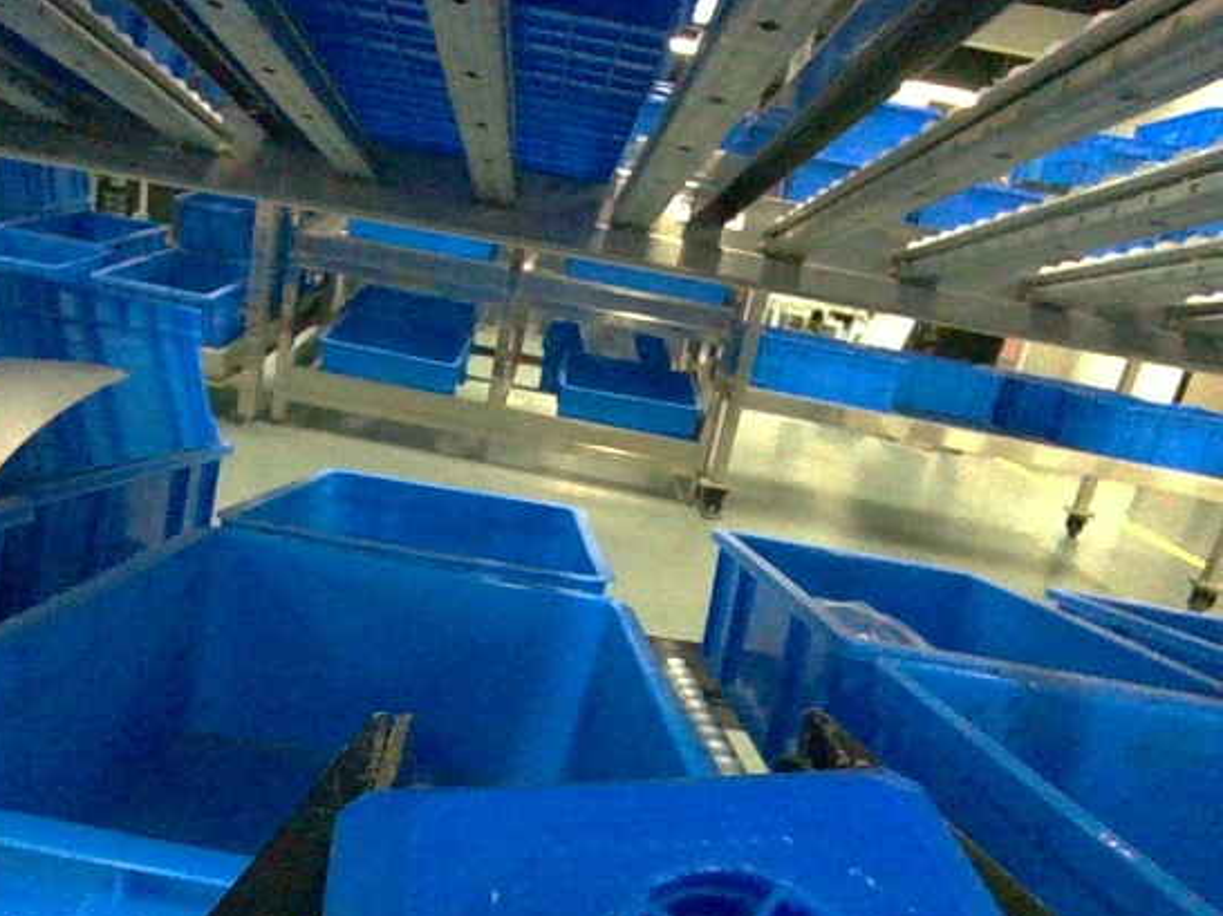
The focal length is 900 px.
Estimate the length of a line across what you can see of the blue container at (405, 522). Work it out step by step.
Physical size ≈ 31.8 cm
Endpoints: (255, 497), (602, 555)
Apparent size = √((602 - 255)² + (555 - 497)²) = 352 px
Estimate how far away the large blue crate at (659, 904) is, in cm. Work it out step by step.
Physical size ≈ 4.5 cm
Endpoints: (325, 904), (993, 904)
Apparent size = 993 - 325 = 668 px
Distance = focal length × physical size / apparent size = 900 × 4.5 / 668 = 6.1 cm
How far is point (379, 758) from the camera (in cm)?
7.4
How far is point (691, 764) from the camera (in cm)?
39.5
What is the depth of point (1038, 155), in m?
0.50
